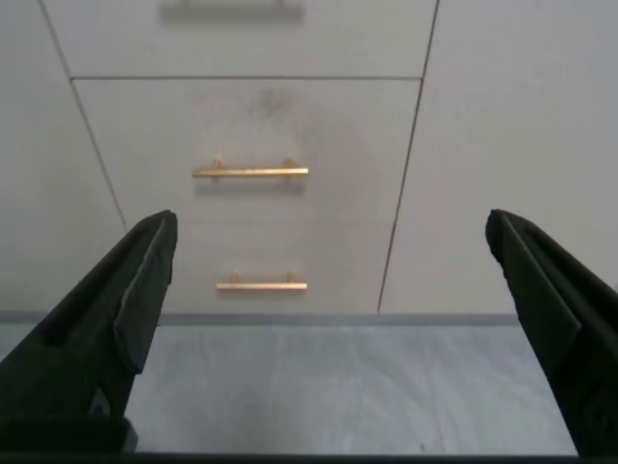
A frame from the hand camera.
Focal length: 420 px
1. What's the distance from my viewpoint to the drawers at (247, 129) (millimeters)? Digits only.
536
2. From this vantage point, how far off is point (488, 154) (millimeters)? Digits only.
577
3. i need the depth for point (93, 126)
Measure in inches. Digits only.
20.6
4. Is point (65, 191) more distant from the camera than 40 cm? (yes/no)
yes
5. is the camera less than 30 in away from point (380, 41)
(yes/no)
yes
